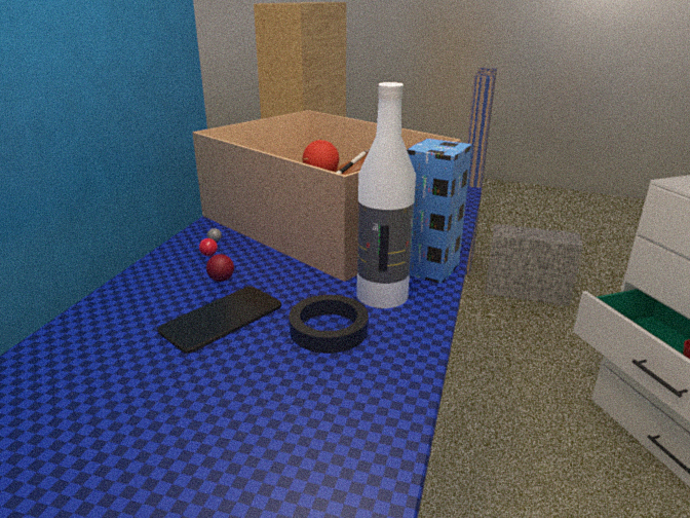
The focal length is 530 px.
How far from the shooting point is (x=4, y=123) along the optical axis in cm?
81.4

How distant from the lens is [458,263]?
0.87 meters

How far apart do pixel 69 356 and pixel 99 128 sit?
1.749 feet

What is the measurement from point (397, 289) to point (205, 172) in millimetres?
479

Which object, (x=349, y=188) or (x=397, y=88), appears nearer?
(x=397, y=88)

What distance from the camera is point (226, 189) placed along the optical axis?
978 mm

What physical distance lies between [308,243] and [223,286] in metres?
0.15

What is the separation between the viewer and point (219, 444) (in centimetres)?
52.3

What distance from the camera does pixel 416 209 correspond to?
2.595 feet

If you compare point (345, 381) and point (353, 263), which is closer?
point (345, 381)

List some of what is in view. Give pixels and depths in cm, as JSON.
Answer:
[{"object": "bottle", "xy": [385, 209], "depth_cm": 68.8}, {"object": "phone", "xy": [218, 319], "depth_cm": 71.2}, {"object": "box", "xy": [438, 207], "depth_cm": 77.1}]

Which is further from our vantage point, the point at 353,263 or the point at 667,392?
the point at 667,392

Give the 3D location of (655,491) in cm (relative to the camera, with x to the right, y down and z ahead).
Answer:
(87.2, 65.3, 149.7)

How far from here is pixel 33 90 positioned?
2.811 ft

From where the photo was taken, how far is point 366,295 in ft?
2.48

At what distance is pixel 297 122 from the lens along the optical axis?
1.17 meters

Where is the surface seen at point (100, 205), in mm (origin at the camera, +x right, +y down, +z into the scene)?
(-485, -107, 1039)

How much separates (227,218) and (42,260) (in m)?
0.33
